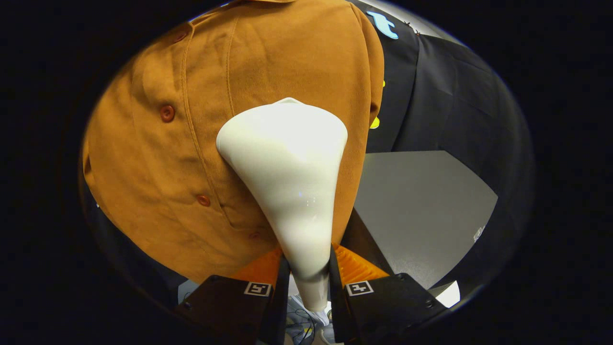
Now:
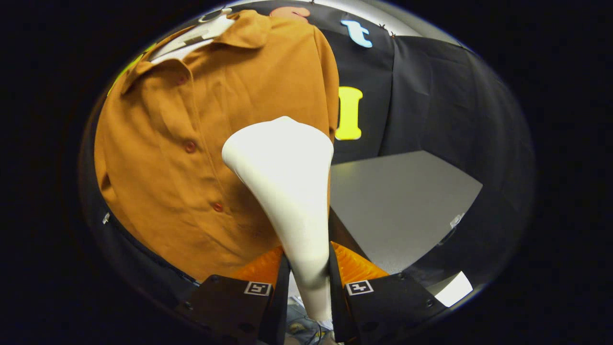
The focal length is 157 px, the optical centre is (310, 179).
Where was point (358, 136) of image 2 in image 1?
[376, 126]
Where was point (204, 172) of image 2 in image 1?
[184, 150]
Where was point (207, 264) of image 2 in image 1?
[194, 263]
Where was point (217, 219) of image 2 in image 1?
[203, 215]
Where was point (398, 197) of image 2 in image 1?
[424, 201]
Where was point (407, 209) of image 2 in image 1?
[433, 217]
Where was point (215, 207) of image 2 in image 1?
[200, 200]
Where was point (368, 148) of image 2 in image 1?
[383, 141]
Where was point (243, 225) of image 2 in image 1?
[236, 223]
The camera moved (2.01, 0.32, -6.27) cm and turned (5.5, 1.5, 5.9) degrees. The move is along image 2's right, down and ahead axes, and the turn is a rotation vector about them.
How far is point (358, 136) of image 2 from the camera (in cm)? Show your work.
Same point in image 1: (376, 126)
Lens distortion: too large to triangulate
Estimated depth ≈ 85.0 cm
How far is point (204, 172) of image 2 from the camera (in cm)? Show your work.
Same point in image 1: (184, 150)
Lens distortion: too large to triangulate
Estimated depth ≈ 16.1 cm
